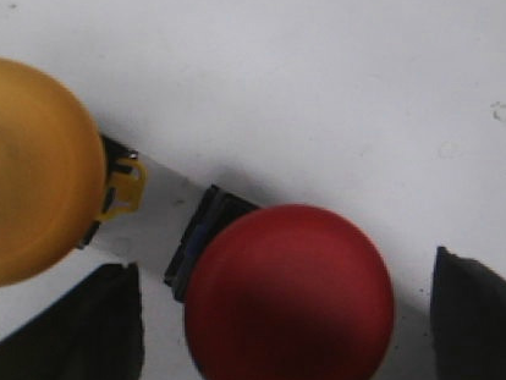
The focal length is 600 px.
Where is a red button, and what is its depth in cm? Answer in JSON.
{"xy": [289, 306], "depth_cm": 10.7}
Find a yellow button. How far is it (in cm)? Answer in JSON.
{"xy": [0, 159], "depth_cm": 9.9}
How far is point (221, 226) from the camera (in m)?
0.154
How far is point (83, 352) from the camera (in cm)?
8.9
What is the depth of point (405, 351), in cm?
19.1
